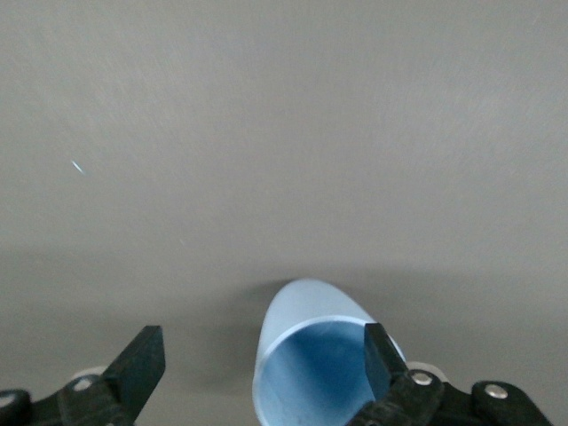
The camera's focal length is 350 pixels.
- Could you estimate how far pixel (269, 373) is from the camera? Give it in cm. Tell me briefly.
- Close to 20.3 cm.
- Could you estimate how far pixel (281, 203) is from the camera? Give it in cm. Tell me briefly.
- Close to 26.6 cm.
- Could you estimate how far pixel (88, 270) is from the camera? Give it in cm. Tell me briefly.
- Close to 25.9 cm.
- Could you estimate how far pixel (63, 259) is from the camera? Give it in cm. Tell me briefly.
- Close to 25.6 cm.
- Could you estimate how far pixel (284, 101) is from the camera? Give it in cm. Tell me briefly.
- Close to 25.8 cm.
